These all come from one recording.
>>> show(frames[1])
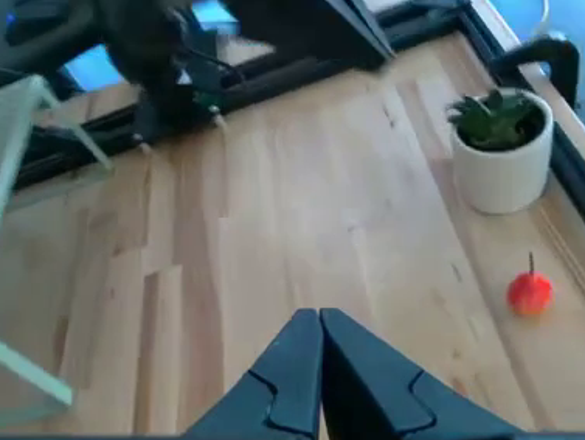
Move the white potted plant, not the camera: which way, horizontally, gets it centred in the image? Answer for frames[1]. left
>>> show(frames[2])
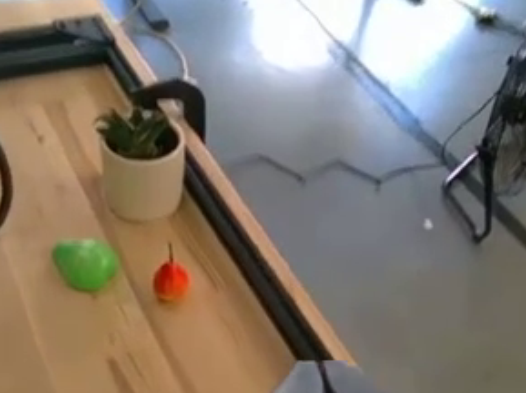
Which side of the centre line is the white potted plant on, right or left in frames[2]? left
